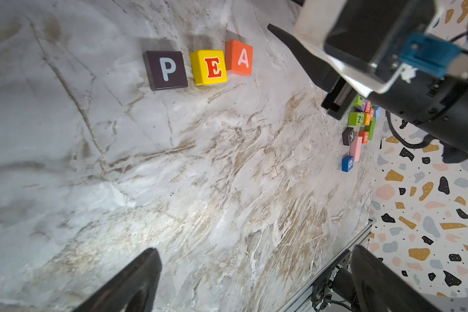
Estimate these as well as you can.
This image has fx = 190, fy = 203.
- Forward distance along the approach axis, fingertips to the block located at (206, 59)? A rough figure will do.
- 14 cm
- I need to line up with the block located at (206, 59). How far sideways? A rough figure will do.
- left 5 cm
